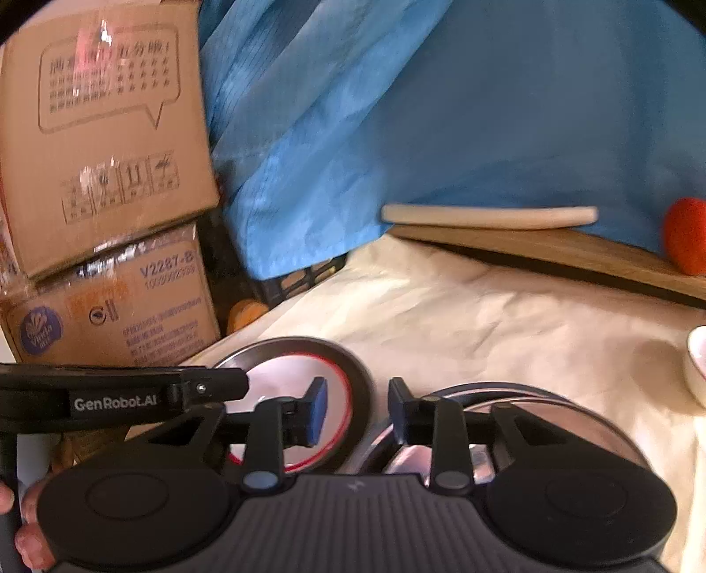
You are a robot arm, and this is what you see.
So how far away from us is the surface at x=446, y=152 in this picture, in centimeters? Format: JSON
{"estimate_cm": 31.2}
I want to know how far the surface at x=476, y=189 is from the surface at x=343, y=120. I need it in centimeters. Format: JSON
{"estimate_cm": 16.7}
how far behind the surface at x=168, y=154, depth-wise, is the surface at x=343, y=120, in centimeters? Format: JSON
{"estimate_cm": 5.1}
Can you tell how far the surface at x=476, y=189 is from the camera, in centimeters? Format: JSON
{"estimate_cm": 32.8}
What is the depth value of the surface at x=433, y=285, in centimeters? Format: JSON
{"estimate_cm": 36.4}
